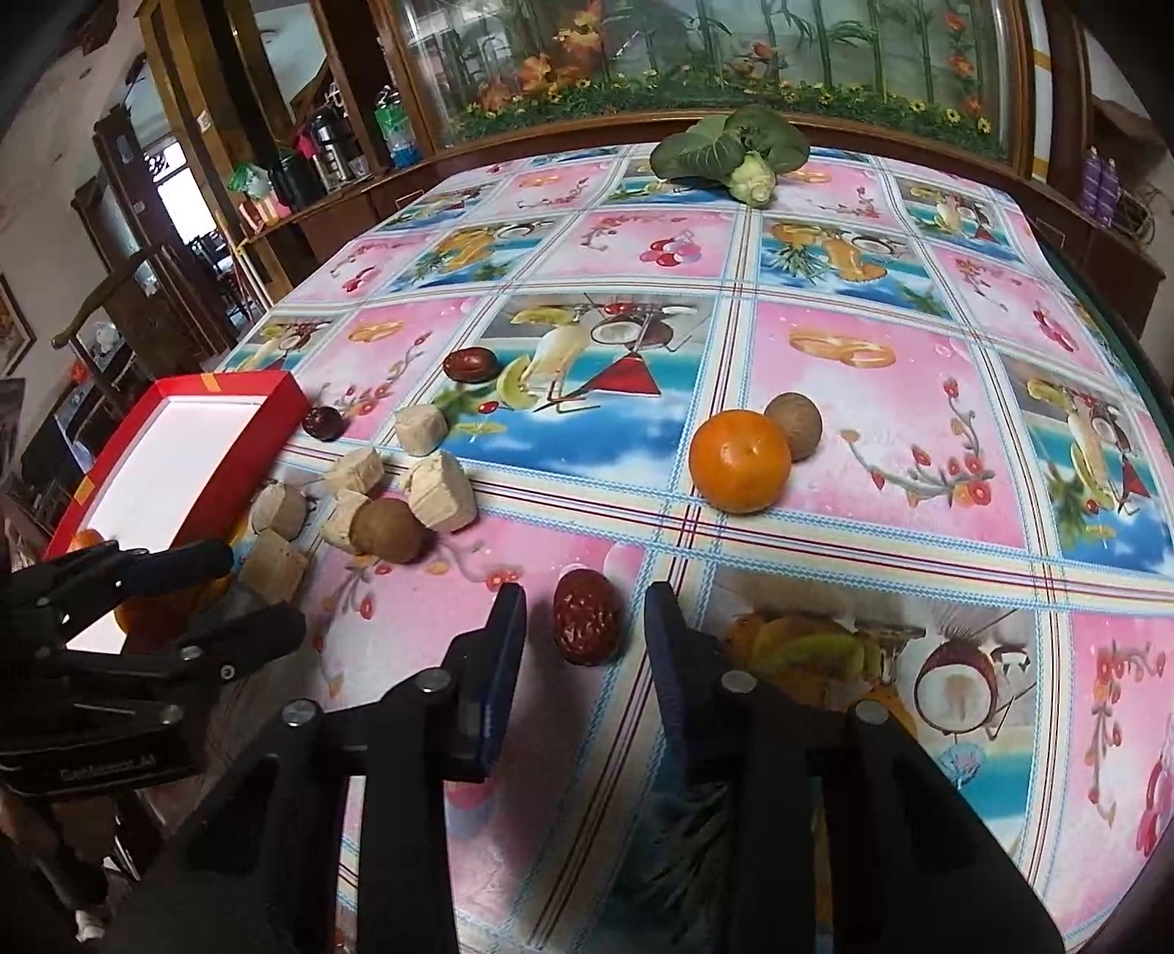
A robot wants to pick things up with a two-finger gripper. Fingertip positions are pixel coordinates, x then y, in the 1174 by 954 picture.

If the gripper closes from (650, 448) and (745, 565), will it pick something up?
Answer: No

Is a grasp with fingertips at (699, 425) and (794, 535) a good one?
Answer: Yes

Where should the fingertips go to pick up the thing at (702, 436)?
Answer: [[715, 407], [759, 569]]

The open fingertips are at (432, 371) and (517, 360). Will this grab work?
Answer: Yes

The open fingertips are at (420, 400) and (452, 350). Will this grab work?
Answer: No

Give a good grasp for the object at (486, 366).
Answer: [[461, 406], [479, 341]]

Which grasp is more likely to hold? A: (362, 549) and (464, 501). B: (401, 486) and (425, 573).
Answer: B

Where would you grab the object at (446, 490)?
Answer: [[393, 467], [409, 608]]

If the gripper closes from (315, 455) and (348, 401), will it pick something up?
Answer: Yes

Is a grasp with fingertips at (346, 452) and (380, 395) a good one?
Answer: No

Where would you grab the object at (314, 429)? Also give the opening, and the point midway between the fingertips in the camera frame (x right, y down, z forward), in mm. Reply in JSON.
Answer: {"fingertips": [[314, 453], [337, 404]], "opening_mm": 35, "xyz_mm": [-131, -29, 204]}

